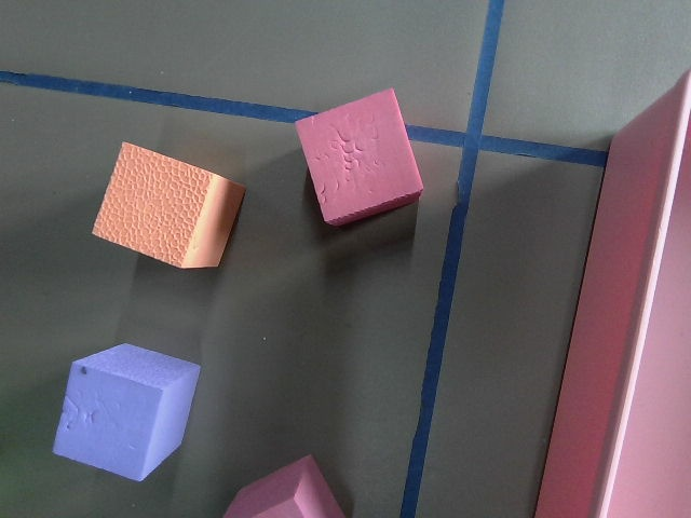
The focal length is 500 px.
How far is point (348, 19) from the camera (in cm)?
34.2
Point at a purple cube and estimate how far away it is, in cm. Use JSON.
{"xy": [131, 393], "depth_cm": 30.1}
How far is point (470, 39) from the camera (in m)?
0.334
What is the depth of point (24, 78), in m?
0.367
